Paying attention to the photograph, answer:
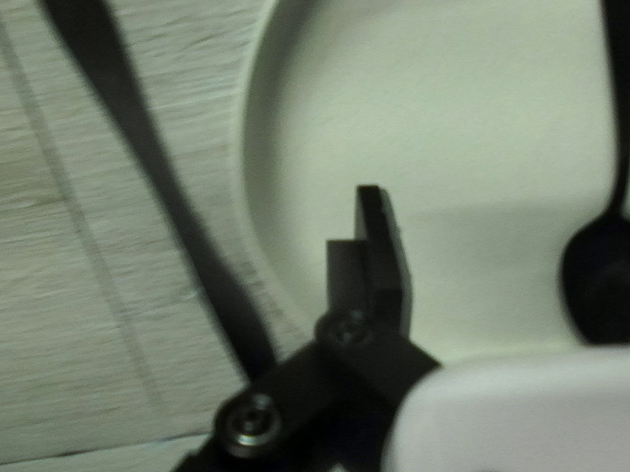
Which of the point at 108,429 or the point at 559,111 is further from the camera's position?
the point at 108,429

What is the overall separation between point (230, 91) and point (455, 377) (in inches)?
6.96

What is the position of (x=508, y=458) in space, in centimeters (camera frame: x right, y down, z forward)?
(2.2, 2.6, 7.4)

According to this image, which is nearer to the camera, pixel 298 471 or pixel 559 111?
pixel 298 471

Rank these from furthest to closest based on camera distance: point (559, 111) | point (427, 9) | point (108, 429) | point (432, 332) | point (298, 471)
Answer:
point (108, 429) > point (432, 332) > point (559, 111) > point (427, 9) > point (298, 471)

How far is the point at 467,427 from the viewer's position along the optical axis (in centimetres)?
7.7

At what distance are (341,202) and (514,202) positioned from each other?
0.073 meters

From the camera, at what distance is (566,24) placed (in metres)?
0.227

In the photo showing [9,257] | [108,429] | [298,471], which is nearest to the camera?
[298,471]

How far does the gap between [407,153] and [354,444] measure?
0.156 metres

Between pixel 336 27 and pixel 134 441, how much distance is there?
241 mm

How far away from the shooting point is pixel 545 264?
0.924 feet

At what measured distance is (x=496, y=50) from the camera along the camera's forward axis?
0.230 metres

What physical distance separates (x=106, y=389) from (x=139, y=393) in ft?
0.053

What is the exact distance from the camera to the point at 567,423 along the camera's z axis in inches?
3.02

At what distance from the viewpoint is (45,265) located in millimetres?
276

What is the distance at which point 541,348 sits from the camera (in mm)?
304

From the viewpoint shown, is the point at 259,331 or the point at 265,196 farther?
the point at 259,331

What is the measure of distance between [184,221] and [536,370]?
20.3 centimetres

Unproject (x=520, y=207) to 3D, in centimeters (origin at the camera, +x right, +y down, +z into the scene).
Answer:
(8.6, -1.2, 26.6)

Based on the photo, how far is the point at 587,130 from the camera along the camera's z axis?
0.819 ft

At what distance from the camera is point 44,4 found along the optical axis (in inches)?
8.50

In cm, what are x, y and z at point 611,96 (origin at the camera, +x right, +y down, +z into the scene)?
(11.4, -5.4, 24.3)
